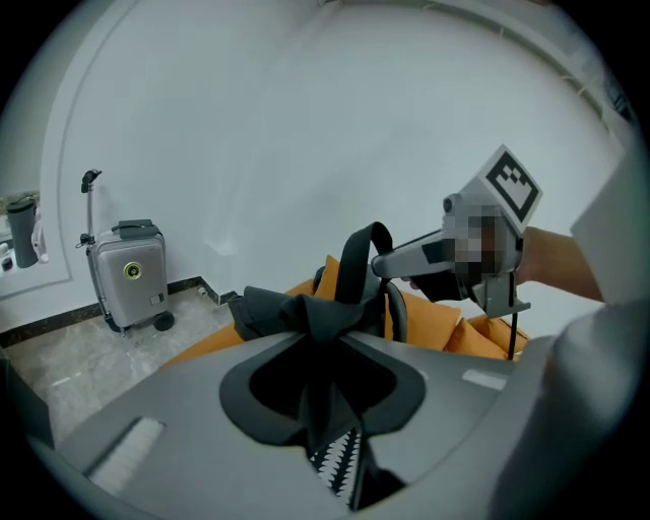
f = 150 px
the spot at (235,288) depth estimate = 1.068 m
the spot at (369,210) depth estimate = 0.653 m
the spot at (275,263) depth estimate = 0.870 m
